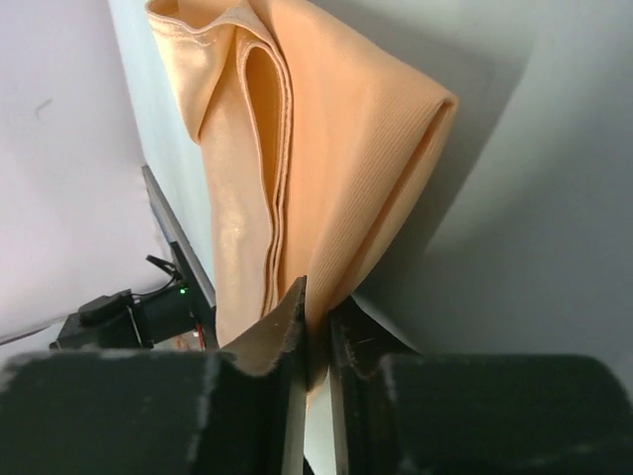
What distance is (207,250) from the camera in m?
0.379

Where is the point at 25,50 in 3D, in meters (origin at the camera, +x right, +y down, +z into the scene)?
(-0.385, -0.247, 0.498)

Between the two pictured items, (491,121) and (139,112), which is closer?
(491,121)

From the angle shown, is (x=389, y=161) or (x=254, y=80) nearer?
(x=389, y=161)

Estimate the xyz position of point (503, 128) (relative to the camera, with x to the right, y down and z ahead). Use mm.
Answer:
(37, -23, 77)

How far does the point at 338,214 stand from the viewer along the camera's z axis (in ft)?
0.338

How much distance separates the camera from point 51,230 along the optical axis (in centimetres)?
64.5

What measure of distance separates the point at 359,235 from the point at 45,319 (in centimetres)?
84.1

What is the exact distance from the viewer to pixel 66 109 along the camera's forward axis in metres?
0.557

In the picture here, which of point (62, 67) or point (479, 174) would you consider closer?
point (479, 174)

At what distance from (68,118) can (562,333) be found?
67.5 centimetres

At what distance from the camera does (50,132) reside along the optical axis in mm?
564

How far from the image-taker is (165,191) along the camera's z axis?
1.739ft

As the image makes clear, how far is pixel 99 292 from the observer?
2.495 ft

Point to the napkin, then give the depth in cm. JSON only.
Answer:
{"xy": [326, 148], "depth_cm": 12.1}

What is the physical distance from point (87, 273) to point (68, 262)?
0.134 ft

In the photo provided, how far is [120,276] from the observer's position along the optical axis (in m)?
0.766
